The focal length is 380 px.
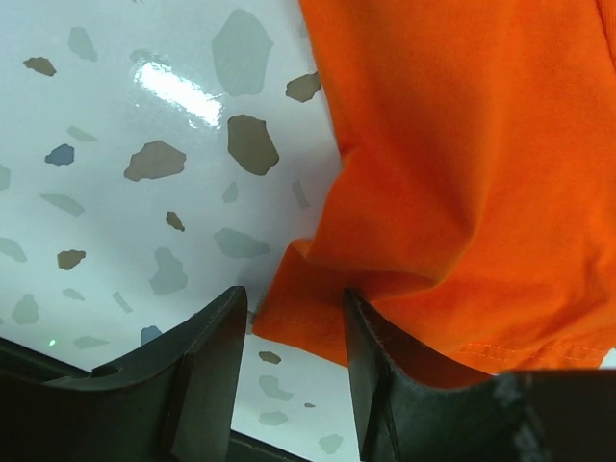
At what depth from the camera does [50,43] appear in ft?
0.368

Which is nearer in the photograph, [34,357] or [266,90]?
[266,90]

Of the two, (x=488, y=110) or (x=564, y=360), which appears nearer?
(x=488, y=110)

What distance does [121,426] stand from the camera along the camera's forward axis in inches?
2.00

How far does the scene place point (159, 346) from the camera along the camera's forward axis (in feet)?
0.287

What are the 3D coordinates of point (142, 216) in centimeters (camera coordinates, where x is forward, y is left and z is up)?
(13.7, 6.3, 0.7)

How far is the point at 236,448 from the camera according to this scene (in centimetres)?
18.9

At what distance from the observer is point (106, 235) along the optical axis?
14.0cm

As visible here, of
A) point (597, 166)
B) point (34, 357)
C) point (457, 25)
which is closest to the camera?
point (457, 25)

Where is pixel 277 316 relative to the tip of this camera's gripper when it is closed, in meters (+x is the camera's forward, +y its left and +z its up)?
(0.005, 0.007, -0.009)

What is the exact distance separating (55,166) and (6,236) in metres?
0.037

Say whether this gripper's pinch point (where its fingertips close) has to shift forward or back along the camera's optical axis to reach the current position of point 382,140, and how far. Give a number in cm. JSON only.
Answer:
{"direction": "back", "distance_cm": 2.5}

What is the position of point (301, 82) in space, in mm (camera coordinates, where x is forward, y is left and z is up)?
(118, 4, 48)

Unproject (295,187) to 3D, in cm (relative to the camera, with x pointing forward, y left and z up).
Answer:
(13.3, 0.6, 1.7)

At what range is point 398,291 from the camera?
144 millimetres

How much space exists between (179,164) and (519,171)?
0.118 metres

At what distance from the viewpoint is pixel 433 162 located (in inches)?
4.85

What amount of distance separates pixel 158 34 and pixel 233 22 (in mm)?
23

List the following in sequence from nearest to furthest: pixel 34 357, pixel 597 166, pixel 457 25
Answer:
pixel 457 25 < pixel 597 166 < pixel 34 357

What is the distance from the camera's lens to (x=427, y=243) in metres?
0.134

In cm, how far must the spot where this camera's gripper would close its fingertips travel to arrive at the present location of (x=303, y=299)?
0.5

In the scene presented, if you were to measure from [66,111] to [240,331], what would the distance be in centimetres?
9.2

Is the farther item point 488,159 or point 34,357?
point 34,357

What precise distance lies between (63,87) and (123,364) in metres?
0.093

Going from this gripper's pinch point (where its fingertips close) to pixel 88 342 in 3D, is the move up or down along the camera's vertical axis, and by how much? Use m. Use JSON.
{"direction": "down", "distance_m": 0.023}

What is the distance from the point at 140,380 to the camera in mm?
61

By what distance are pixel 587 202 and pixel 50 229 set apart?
197mm
